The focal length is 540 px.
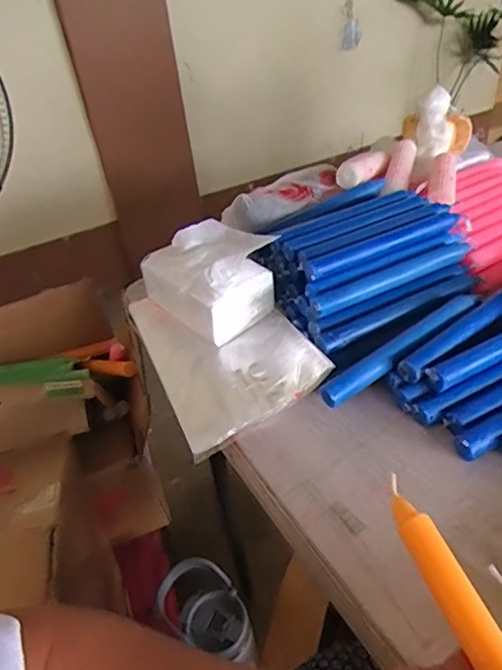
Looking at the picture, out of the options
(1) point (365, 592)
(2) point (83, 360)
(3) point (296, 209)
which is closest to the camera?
(1) point (365, 592)

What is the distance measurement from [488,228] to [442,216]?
0.074 metres

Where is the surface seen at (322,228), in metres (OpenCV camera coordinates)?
(0.084, -0.124, 0.624)

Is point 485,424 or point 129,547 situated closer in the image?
point 485,424

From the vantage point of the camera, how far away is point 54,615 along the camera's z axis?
339mm

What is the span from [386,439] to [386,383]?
58mm

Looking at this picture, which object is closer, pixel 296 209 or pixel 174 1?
pixel 296 209

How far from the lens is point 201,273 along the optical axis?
578 mm

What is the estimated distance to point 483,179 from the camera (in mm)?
761

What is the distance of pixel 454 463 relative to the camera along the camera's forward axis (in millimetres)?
444

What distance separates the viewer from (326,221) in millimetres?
638

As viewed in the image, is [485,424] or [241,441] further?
[241,441]

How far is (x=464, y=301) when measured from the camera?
21.48 inches

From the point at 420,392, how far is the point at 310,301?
0.152m

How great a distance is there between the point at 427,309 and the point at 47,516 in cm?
46.5

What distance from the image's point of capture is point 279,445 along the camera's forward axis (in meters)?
0.486

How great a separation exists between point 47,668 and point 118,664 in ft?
0.132

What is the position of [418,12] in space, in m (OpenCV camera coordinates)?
(0.641, -1.232, 2.050)

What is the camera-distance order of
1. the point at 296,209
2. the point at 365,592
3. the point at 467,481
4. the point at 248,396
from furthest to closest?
the point at 296,209, the point at 248,396, the point at 467,481, the point at 365,592

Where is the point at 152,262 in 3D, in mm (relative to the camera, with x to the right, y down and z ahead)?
(-113, -83, 618)

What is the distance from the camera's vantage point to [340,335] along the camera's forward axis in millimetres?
532

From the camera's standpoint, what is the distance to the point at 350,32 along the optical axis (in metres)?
2.036

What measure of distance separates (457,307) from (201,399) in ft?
0.898
